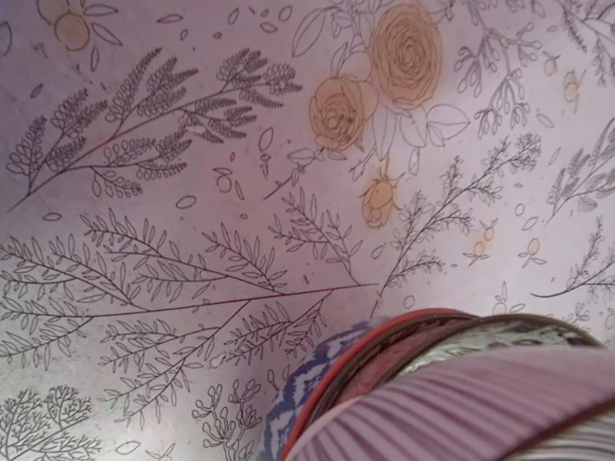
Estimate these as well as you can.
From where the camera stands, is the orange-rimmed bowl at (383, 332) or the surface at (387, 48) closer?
The orange-rimmed bowl at (383, 332).
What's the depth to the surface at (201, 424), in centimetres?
Around 19.2 cm.
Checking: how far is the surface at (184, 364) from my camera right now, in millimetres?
Around 188 mm.
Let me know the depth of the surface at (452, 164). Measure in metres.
Around 0.257 m.
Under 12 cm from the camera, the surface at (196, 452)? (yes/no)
No.
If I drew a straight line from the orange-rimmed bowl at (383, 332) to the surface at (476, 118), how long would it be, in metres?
Around 0.138 m.
